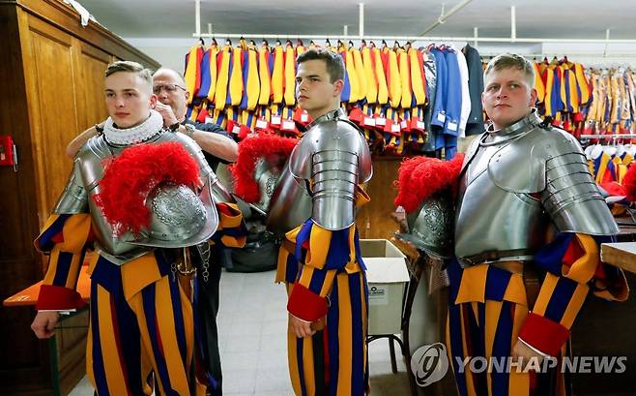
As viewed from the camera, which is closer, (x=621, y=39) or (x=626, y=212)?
(x=626, y=212)

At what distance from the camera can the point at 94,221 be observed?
1441 millimetres

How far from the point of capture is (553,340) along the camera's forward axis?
1.34 meters

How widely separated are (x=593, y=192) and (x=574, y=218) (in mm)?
101

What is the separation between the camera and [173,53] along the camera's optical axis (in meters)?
5.48

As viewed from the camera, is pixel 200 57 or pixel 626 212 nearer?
pixel 626 212

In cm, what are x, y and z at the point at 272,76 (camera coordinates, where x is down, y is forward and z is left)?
(-113, 414, 43)

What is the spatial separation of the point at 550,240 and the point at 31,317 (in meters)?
2.45

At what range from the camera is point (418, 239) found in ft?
5.61

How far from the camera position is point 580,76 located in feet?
15.0

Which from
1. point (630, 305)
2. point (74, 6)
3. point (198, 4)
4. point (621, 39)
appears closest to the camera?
point (630, 305)

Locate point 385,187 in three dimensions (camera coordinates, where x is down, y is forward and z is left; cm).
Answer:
(-12, 500, -75)

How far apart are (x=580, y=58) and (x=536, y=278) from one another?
4.92 metres

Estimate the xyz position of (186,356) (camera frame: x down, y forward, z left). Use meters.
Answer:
(0.53, 1.49, 0.44)

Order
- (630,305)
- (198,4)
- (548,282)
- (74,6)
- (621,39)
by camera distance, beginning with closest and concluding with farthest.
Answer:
(548,282) < (630,305) < (74,6) < (198,4) < (621,39)

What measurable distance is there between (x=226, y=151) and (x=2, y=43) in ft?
4.04

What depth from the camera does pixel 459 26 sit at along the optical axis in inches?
193

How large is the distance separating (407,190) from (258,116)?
2.68 metres

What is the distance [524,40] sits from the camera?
13.1 ft

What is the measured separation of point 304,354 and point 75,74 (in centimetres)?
232

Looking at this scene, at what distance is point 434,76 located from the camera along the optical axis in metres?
4.16

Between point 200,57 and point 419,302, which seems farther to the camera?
point 200,57

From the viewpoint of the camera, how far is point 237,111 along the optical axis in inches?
163
